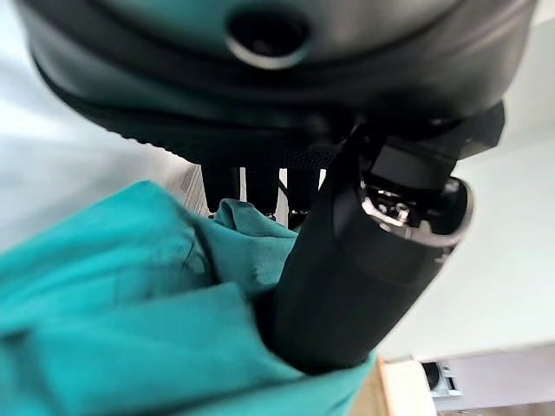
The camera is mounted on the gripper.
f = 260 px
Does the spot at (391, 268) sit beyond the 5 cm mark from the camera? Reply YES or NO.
YES
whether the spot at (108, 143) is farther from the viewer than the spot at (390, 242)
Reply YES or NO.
YES
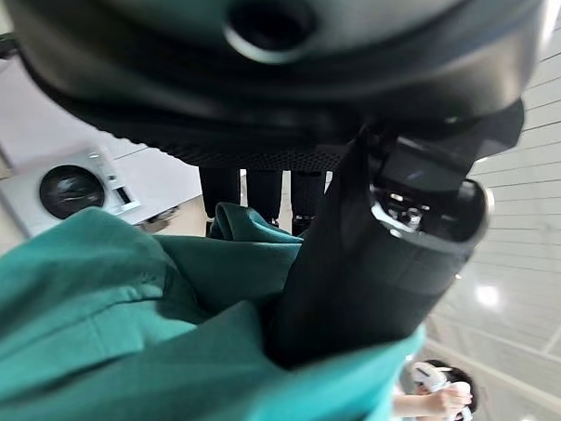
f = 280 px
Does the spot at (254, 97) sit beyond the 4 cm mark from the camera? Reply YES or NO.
YES
